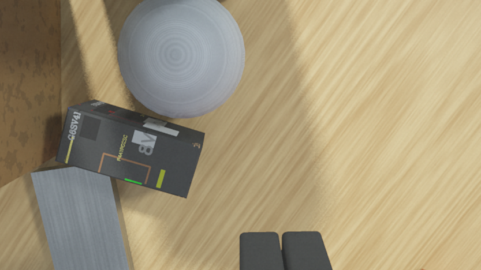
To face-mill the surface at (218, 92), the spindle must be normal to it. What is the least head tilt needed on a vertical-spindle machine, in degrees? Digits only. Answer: 51
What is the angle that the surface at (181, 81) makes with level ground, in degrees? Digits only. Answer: 23
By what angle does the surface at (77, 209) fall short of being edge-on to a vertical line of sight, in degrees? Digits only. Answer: 90
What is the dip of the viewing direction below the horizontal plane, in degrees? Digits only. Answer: 79
